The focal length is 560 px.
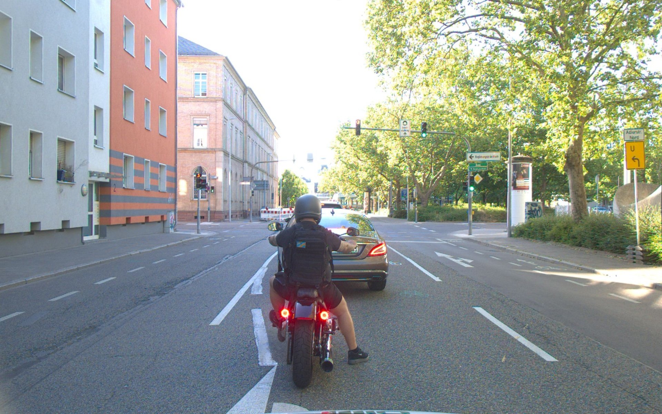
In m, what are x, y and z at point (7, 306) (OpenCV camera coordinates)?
(-5.24, 1.57, 8.88)

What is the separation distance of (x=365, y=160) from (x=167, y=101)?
46.5 meters

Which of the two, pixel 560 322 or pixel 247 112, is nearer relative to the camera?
pixel 560 322

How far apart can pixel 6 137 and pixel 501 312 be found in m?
13.5

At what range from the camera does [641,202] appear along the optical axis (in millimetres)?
17780

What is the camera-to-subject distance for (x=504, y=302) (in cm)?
911

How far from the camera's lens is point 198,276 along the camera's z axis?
41.0ft

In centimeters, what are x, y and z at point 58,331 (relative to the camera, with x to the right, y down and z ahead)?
(-352, 154, 706)

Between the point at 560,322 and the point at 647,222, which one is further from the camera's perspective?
the point at 647,222

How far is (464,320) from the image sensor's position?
7627 millimetres

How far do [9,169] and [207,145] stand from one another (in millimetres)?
34011

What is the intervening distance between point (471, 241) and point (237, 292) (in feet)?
57.5

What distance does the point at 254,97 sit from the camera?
211ft

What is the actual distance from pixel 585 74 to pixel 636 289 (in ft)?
40.4

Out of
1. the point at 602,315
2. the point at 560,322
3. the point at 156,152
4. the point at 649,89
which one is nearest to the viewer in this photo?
the point at 560,322

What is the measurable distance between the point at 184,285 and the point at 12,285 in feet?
10.8

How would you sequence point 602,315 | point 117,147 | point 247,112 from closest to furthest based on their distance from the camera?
point 602,315, point 117,147, point 247,112

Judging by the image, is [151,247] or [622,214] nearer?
[622,214]

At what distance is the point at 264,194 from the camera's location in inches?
3045

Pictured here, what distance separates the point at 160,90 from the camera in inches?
1111

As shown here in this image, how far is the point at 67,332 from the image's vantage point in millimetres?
6989

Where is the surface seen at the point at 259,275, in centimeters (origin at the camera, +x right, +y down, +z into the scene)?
(-170, 152, 1230)

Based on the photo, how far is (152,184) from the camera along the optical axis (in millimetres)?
27065
